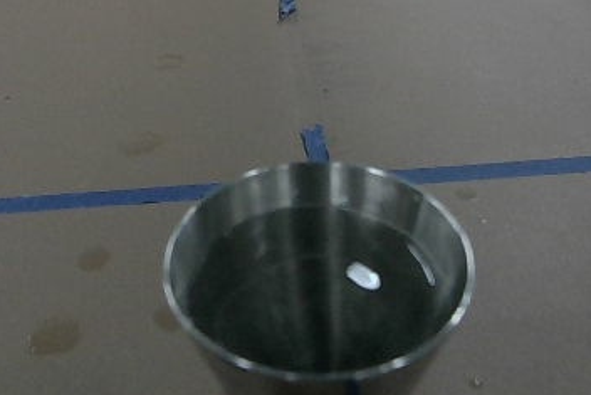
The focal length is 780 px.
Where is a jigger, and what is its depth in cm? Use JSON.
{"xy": [316, 279], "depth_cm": 14.4}
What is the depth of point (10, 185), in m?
0.323
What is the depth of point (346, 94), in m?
0.379
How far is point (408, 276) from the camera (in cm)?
13.6
